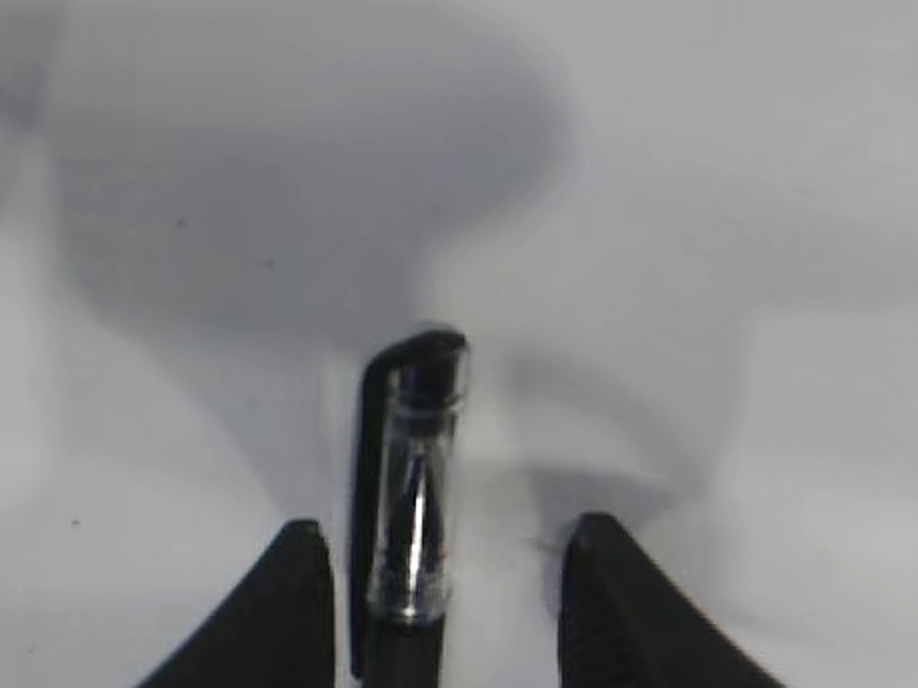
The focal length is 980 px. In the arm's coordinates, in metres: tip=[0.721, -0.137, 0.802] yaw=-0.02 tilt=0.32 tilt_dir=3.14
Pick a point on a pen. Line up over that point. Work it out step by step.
Pen: pixel (401, 581)
Going straight down, the gripper lands at: (438, 544)
Gap right in the image ~ -0.004 m
Gap up in the image ~ -0.003 m
Image right, in the arm's axes = (cos(yaw), sin(yaw)) = (cos(-0.02), sin(-0.02)) = (1.000, -0.020)
Image up, in the arm's axes = (-sin(yaw), cos(yaw)) = (0.020, 1.000)
Move = gap right * image right + gap up * image up = -0.004 * (1.000, -0.020) + (-0.003) * (0.020, 1.000) = (-0.004, -0.003) m
Target = tip + move = (0.721, -0.137) + (-0.004, -0.003) = (0.717, -0.140) m
Length of the move = sqrt((-0.004)**2 + (-0.003)**2) = 0.005 m
Lined up before the move (within 0.02 m)? 0.005 < 0.02, so yes
